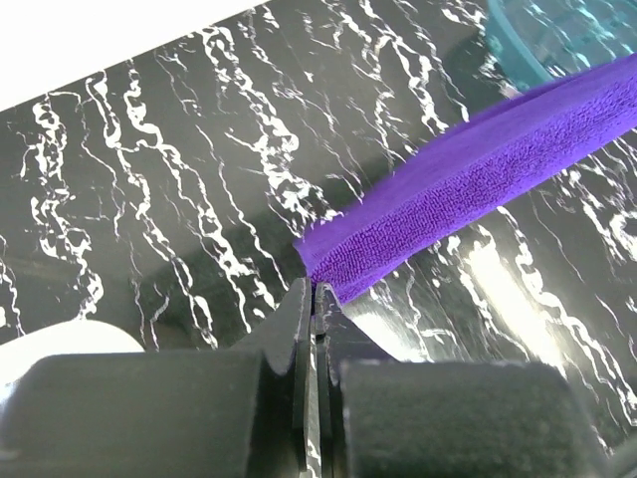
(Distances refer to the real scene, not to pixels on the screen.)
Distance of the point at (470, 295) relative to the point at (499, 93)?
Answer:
Roughly 279 millimeters
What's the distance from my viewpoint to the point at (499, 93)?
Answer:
Roughly 520 millimeters
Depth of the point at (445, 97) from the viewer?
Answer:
Roughly 515 millimeters
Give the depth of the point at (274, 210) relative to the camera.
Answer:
Roughly 470 millimeters
